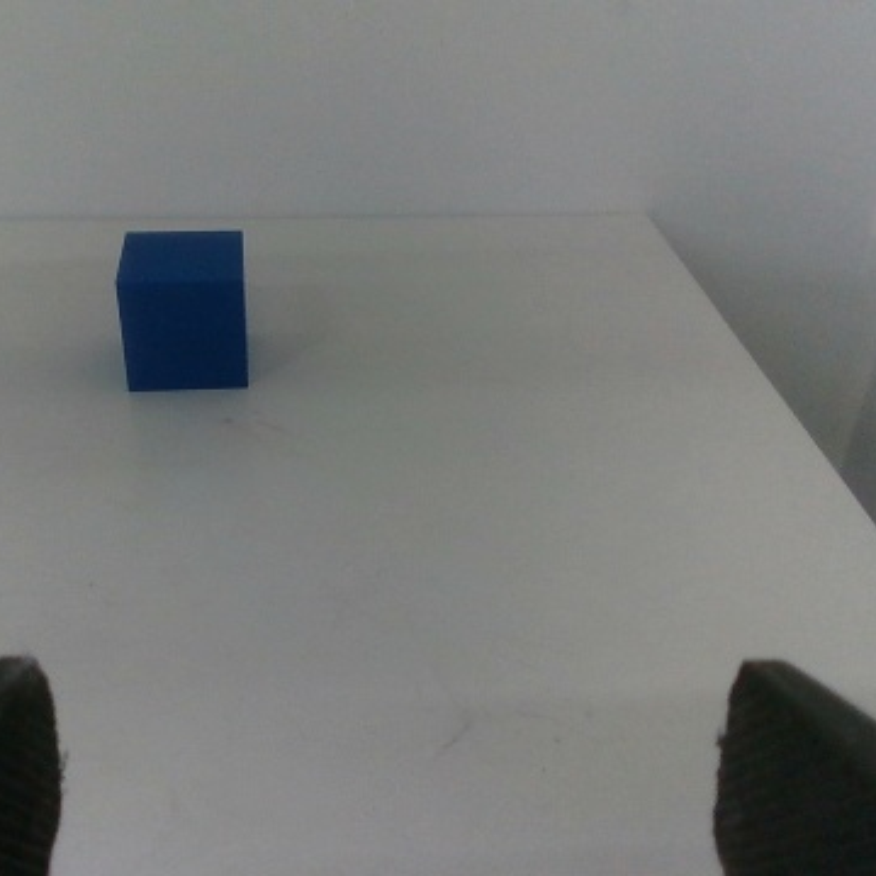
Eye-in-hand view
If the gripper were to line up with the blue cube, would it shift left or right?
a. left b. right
a
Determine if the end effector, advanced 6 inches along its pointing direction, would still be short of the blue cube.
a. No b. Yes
b
